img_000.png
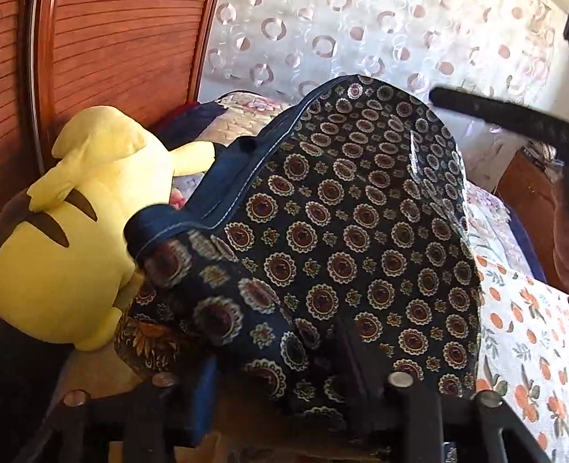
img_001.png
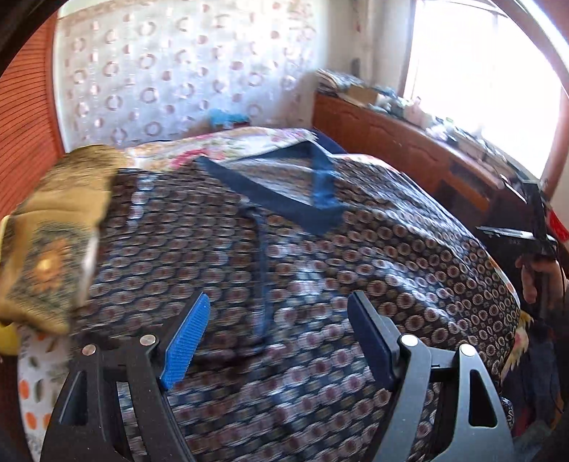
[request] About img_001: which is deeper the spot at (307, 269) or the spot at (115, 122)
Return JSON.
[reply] {"answer": "spot at (115, 122)"}
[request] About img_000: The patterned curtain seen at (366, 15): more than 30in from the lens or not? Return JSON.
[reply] {"answer": true}
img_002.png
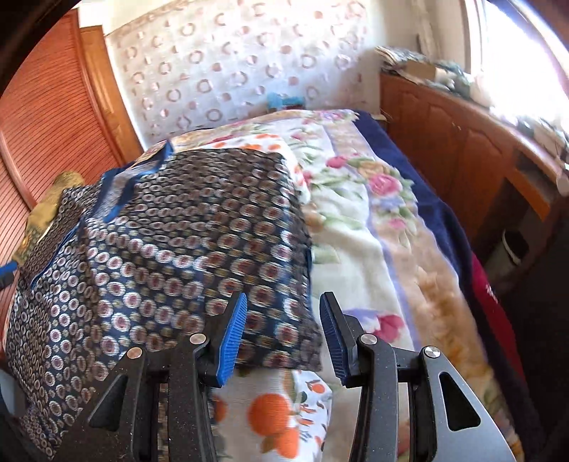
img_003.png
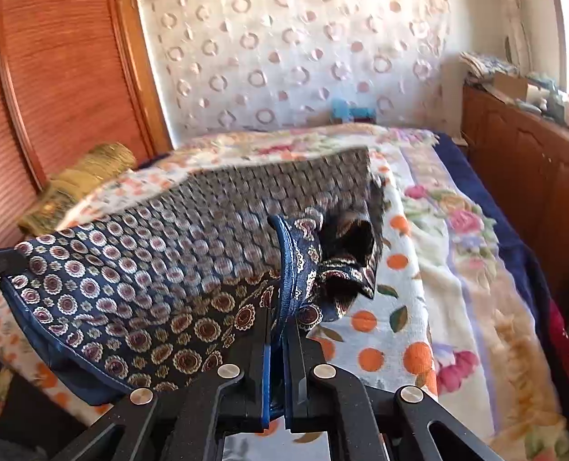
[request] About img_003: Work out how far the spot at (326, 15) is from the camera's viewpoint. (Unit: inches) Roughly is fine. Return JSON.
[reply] {"answer_in": 59}
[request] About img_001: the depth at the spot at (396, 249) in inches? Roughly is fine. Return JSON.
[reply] {"answer_in": 9}
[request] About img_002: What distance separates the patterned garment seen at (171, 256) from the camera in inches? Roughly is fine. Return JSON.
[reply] {"answer_in": 6}
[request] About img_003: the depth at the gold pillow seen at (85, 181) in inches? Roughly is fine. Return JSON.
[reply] {"answer_in": 18}
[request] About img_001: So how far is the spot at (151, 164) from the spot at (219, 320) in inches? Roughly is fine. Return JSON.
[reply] {"answer_in": 40}
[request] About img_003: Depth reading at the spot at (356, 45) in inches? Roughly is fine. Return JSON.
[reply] {"answer_in": 63}
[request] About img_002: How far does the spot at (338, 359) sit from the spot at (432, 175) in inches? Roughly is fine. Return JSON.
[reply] {"answer_in": 54}
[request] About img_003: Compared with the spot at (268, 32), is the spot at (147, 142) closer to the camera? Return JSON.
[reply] {"answer": true}
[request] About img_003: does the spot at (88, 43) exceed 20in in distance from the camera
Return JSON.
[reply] {"answer": true}
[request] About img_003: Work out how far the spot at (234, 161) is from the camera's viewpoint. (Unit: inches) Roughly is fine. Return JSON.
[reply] {"answer_in": 48}
